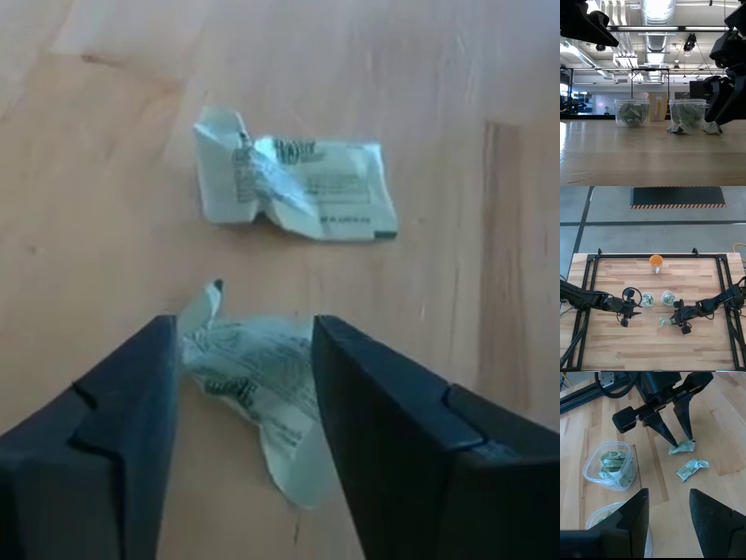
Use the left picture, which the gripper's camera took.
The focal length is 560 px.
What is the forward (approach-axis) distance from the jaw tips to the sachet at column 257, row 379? Approx. 5mm.
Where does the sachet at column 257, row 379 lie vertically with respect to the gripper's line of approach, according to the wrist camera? 11mm down.
